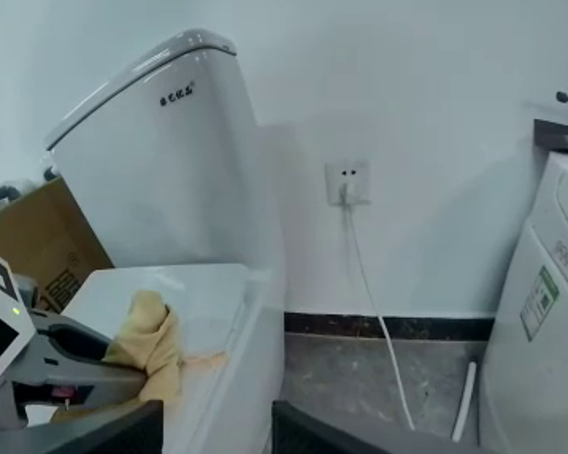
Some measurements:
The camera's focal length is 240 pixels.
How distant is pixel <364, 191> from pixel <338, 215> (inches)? 2.8
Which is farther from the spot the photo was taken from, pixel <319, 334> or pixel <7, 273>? pixel <319, 334>
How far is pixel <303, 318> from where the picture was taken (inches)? 27.0
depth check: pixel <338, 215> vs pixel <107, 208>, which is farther pixel <338, 215>
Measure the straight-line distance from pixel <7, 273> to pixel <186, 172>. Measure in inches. 9.6
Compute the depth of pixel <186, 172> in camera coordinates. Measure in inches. 12.0
